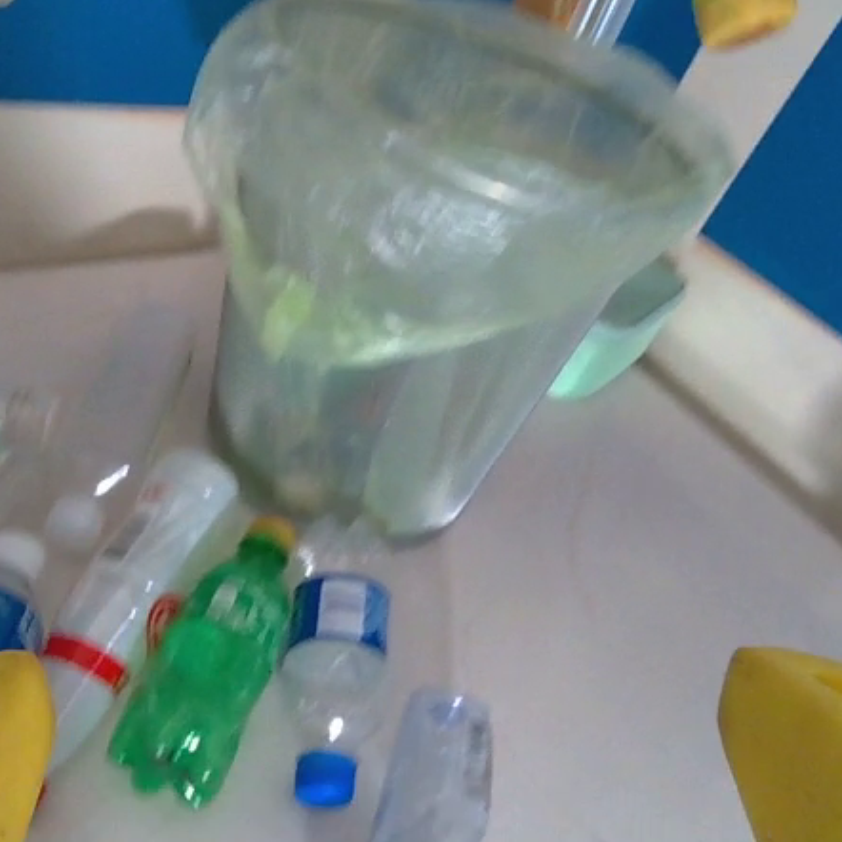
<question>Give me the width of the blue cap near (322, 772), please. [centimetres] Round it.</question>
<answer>3 centimetres</answer>
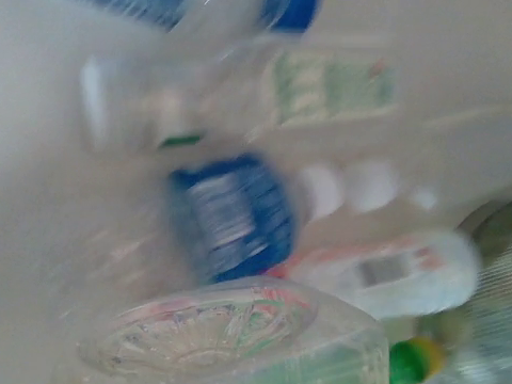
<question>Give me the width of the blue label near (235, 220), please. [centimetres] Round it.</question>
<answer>5 centimetres</answer>
